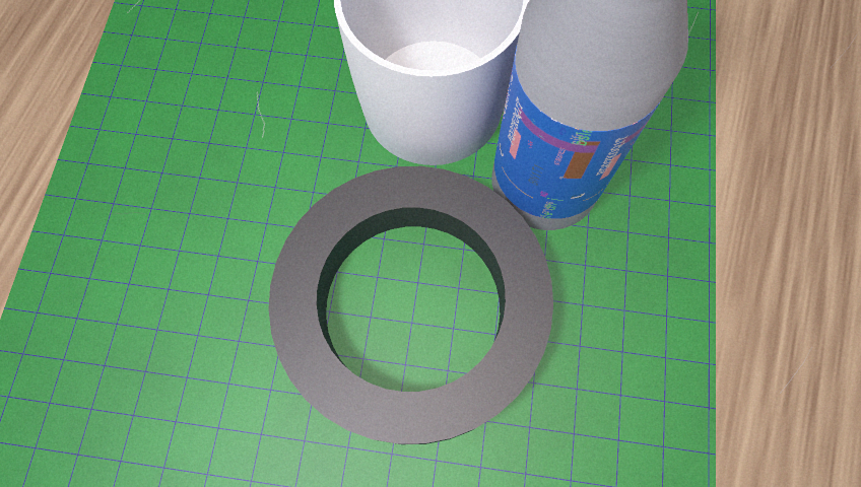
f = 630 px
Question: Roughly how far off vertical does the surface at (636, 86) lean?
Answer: 21 degrees

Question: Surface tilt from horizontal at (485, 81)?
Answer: 90 degrees

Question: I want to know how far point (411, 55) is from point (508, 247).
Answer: 0.115 m

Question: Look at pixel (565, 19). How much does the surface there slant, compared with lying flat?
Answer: 69 degrees

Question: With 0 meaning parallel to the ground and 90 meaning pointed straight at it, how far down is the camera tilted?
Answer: 72 degrees

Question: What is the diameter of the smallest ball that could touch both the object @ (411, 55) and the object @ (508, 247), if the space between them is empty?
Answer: 0.010 m

